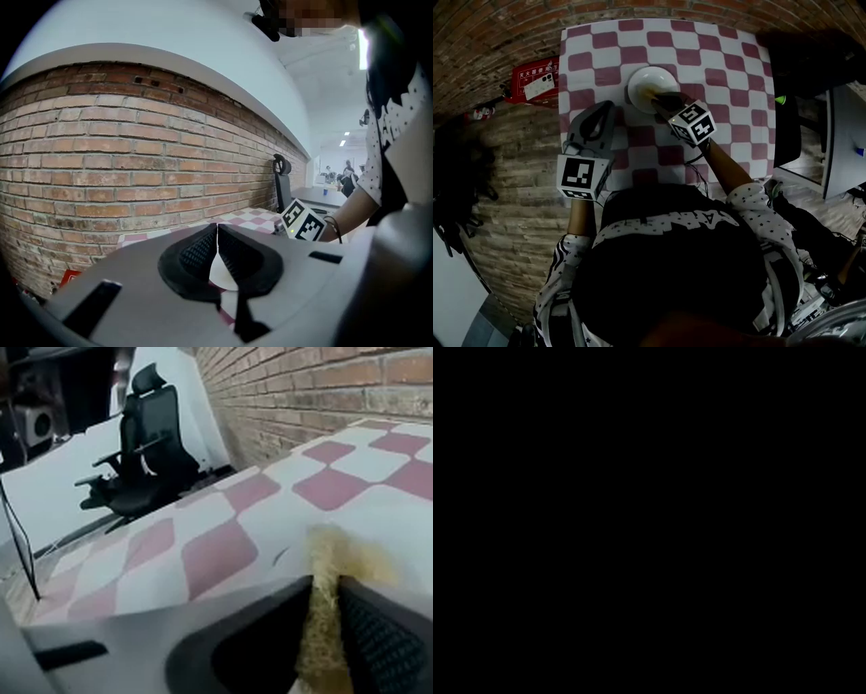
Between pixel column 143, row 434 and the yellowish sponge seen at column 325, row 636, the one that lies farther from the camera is pixel column 143, row 434.
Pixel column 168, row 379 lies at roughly 2390 mm from the camera.
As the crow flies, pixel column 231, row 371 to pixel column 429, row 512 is 1345 mm.
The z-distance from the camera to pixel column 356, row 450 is 286 mm.
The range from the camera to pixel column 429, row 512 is 132 mm.
